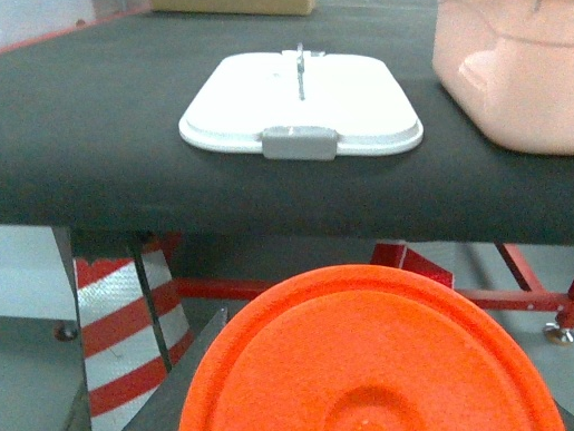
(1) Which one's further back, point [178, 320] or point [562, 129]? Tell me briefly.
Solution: That would be point [178, 320].
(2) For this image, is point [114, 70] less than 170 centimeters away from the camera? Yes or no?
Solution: Yes.
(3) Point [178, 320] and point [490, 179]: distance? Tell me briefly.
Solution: Estimated: 70.8 centimeters.
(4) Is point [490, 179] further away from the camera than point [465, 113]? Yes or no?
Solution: No.
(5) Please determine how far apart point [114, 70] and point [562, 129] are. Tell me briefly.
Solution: Estimated: 59.8 centimeters.
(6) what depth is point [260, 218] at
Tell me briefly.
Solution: The camera is 41.2 centimeters from point [260, 218].
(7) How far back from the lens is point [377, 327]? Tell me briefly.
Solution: It's roughly 6.5 centimeters from the lens.
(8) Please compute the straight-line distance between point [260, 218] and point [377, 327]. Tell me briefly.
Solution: Around 35.0 centimeters.
